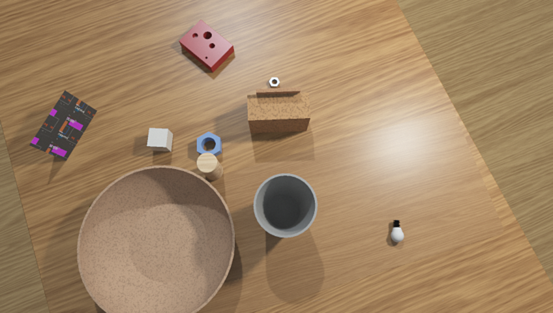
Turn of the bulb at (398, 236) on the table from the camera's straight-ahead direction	2 deg
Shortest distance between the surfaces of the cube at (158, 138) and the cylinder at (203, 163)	6.7 centimetres
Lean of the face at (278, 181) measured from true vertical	7 deg
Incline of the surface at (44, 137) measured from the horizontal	71 deg
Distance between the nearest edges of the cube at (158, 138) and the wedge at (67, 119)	11.2 centimetres
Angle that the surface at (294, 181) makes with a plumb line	7 deg
